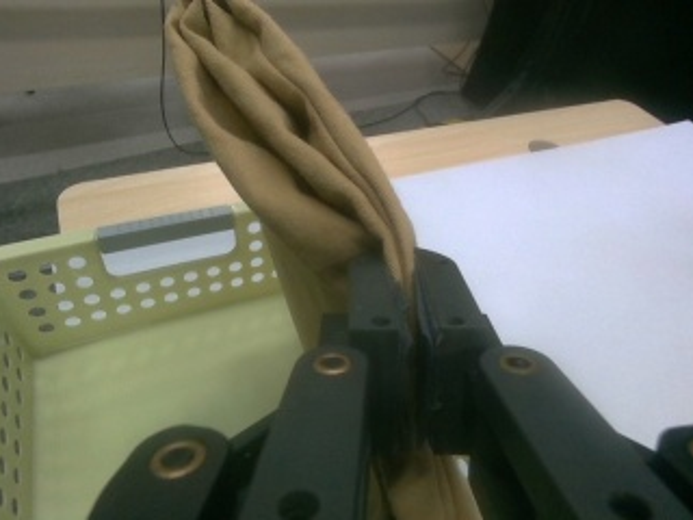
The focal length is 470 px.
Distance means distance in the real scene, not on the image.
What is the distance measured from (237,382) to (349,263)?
0.222 m

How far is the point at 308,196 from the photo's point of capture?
11.3 centimetres

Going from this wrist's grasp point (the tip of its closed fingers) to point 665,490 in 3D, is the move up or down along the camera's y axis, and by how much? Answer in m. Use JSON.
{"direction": "down", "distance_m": 0.016}

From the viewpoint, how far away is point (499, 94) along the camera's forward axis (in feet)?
5.394

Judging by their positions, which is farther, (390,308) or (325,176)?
(325,176)

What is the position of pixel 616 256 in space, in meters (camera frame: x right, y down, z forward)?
(0.256, -0.003, 0.441)

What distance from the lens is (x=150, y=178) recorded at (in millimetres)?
462

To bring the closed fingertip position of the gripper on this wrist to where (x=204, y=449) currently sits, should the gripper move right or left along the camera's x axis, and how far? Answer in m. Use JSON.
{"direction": "left", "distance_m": 0.029}

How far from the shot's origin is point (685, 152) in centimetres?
59.0

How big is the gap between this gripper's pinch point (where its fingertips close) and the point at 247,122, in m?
0.054

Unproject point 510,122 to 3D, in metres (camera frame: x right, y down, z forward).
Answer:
(0.220, -0.185, 0.626)

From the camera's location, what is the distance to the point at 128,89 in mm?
1637

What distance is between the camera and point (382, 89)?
1861 millimetres

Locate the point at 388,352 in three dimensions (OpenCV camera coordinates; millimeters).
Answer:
(7, 15, 78)

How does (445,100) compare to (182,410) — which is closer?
(182,410)

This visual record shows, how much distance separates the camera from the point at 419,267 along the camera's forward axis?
0.339 ft

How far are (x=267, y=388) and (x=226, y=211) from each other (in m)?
0.116

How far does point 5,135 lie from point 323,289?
1.693 m

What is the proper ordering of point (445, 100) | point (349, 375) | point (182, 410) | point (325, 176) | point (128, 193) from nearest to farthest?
point (349, 375)
point (325, 176)
point (182, 410)
point (128, 193)
point (445, 100)

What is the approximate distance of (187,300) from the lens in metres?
0.325

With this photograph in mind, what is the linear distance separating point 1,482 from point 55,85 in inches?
51.84

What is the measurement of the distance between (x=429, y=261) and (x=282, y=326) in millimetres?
243

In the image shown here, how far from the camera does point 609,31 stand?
48.12 inches

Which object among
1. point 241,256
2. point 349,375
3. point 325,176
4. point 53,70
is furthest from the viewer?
point 53,70

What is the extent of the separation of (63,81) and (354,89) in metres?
0.967

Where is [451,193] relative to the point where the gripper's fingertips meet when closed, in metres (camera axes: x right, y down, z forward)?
(0.095, -0.074, 0.359)
